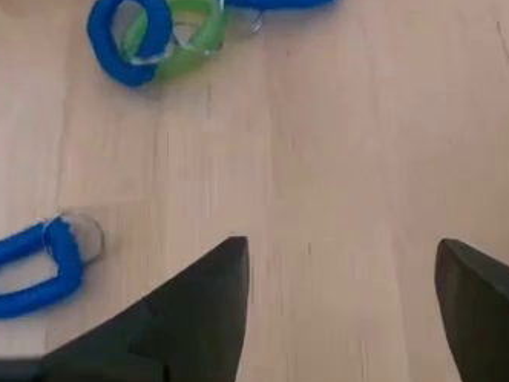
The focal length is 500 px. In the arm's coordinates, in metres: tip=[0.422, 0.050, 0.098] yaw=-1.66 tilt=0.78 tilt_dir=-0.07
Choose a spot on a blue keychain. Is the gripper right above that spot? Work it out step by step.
Blue keychain: pixel (48, 235)
Spot straight below the gripper: (329, 333)
Gap right in the picture: about -0.112 m
Gap up in the picture: about 0.036 m
Picture right, in the arm's axes = (cos(yaw), sin(yaw)) = (cos(-1.66), sin(-1.66)) = (-0.089, -0.996)
Picture up, in the arm's axes = (-sin(yaw), cos(yaw)) = (0.996, -0.089)
Move = gap right * picture right + gap up * picture up = -0.112 * (-0.089, -0.996) + 0.036 * (0.996, -0.089) = (0.046, 0.108) m
Goal = tip + move = (0.422, 0.050) + (0.046, 0.108) = (0.468, 0.158) m
Length of the move = sqrt(0.046^2 + 0.108^2) = 0.117 m
Lined up (within 0.02 m)? 0.117 >= 0.02, so no
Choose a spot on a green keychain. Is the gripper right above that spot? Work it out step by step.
Green keychain: pixel (192, 0)
Spot straight below the gripper: (329, 333)
Gap right in the picture: about -0.064 m
Gap up in the picture: about 0.153 m
Picture right, in the arm's axes = (cos(yaw), sin(yaw)) = (cos(-1.66), sin(-1.66)) = (-0.089, -0.996)
Picture up, in the arm's axes = (-sin(yaw), cos(yaw)) = (0.996, -0.089)
Move = gap right * picture right + gap up * picture up = -0.064 * (-0.089, -0.996) + 0.153 * (0.996, -0.089) = (0.158, 0.050) m
Goal = tip + move = (0.422, 0.050) + (0.158, 0.050) = (0.580, 0.100) m
Length of the move = sqrt(0.158^2 + 0.050^2) = 0.166 m
Lined up (within 0.02 m)? 0.166 >= 0.02, so no
